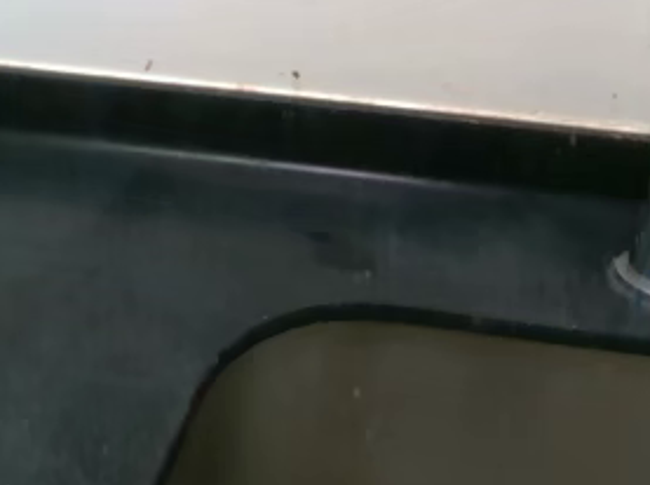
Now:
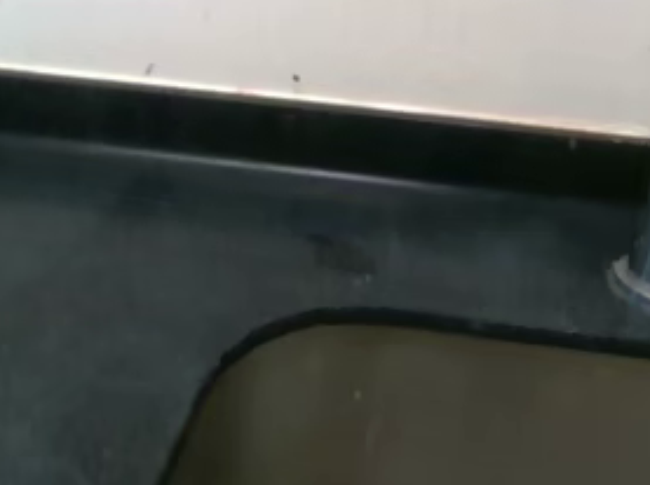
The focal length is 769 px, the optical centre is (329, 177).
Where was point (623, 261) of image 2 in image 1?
[623, 257]
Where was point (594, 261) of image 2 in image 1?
[595, 257]
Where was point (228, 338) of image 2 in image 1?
[227, 335]
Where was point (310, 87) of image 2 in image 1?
[310, 84]
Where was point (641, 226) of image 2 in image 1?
[642, 222]
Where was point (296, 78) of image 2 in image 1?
[296, 75]
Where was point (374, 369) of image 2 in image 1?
[373, 366]
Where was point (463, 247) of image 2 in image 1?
[463, 244]
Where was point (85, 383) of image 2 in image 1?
[84, 380]
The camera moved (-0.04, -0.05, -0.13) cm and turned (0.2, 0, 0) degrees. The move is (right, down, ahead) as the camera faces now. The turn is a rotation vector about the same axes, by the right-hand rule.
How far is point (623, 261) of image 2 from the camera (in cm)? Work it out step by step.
Same point in image 1: (623, 257)
Lens distortion: small
With the camera's turn undone = (623, 257) rotated by (-0.2, 0, 0) degrees = (623, 260)
Shift in y = 260 − 261 = -1 px, too small to triangulate
Depth ≈ 41.4 cm
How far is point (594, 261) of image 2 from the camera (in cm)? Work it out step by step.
Same point in image 1: (595, 257)
Lens distortion: small
With the camera's turn undone = (595, 257) rotated by (-0.2, 0, 0) degrees = (595, 260)
Shift in x = 595 − 594 = 1 px, too small to triangulate
Depth ≈ 42.2 cm
